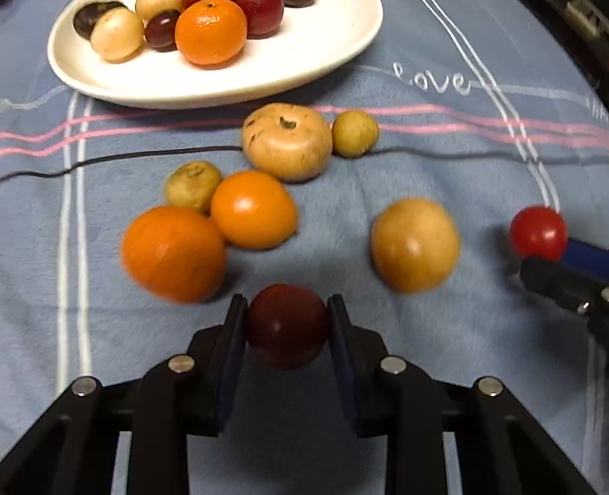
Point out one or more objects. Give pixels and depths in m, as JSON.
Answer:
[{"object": "tomato", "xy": [537, 233], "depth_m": 0.125}, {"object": "white oval plate", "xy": [339, 57], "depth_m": 0.155}, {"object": "dark red plum", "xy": [287, 334], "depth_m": 0.107}]

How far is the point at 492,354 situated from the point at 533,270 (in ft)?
0.17

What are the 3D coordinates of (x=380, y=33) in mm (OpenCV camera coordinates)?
(64, -169, 218)

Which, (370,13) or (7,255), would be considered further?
(370,13)

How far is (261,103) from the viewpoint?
18.2cm

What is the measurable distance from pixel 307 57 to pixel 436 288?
164 millimetres

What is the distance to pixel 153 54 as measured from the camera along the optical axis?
0.592 feet

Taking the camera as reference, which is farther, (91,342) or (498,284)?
(498,284)

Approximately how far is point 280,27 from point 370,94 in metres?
0.09

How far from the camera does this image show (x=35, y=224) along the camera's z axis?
0.459 ft

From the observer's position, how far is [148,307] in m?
0.14

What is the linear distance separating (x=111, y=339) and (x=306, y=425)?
0.324 feet

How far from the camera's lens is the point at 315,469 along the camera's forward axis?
12.4 cm

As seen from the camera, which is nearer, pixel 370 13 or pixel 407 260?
pixel 407 260

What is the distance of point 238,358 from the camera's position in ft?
0.32

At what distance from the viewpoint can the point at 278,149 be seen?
14.7 centimetres

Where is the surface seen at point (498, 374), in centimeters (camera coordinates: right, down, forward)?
(10.6, 7.1, 14.7)

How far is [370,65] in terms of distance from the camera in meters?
0.20
